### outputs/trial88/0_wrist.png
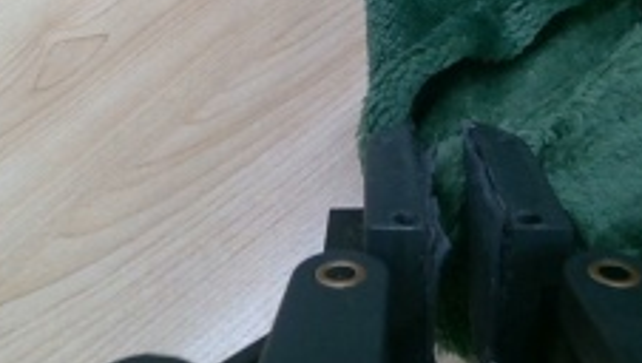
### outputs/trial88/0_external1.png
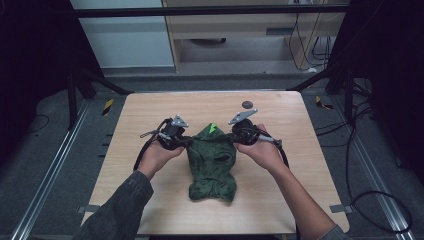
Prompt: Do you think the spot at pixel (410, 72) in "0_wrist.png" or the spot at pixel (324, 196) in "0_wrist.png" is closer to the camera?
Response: spot at pixel (410, 72) in "0_wrist.png"

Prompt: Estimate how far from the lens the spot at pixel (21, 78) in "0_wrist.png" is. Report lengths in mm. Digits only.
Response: 226

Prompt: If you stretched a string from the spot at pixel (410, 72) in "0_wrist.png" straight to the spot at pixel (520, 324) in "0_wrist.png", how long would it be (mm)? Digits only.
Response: 42

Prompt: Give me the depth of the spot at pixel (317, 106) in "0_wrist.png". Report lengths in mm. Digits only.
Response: 210

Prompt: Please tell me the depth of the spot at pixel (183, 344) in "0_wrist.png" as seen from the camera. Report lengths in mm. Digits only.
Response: 188

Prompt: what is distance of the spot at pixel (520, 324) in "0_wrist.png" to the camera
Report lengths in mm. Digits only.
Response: 80

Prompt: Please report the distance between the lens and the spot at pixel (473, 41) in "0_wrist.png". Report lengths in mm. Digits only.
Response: 97

